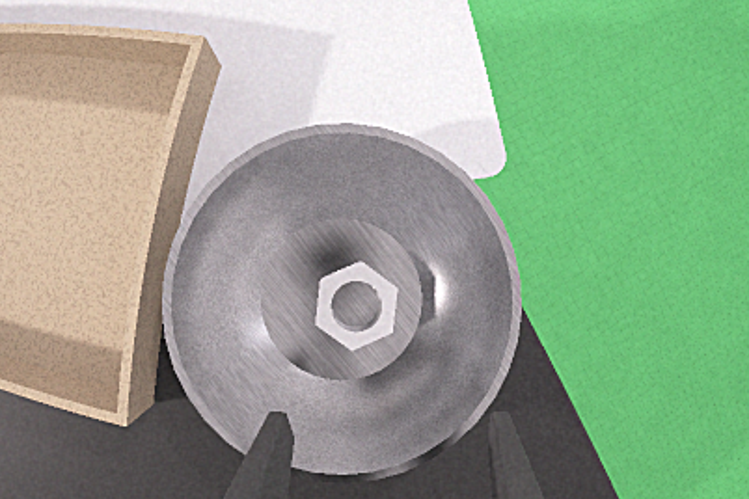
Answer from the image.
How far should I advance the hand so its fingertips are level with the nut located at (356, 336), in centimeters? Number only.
3.8
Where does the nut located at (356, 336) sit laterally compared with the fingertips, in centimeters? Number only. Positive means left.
+1.2
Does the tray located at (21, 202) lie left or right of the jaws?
left
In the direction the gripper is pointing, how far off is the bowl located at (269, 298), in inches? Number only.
2.0
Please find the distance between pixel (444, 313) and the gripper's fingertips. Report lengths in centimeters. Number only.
5.5
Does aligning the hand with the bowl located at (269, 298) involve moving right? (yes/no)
No.
